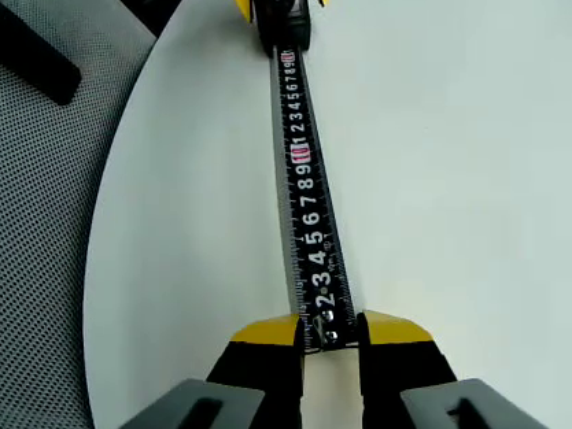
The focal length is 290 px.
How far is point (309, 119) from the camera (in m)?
0.179
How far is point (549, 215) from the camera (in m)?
0.143
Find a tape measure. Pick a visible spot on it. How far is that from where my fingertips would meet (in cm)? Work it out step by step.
Where the fingertips would meet: at (331, 312), depth ≈ 12.5 cm
Tape measure: at (310, 239), depth ≈ 13.4 cm
Forward = object depth − fingertip depth = 13.4 − 12.5 = 0.9 cm
Right of the fingertips ≈ -1.0 cm
Down from the fingertips ≈ -3.4 cm
Distance = √(forward² + right² + down²) = √(0.9² + (-1.0)² + (-3.4)²) = 3.7 cm
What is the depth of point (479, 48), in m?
0.239
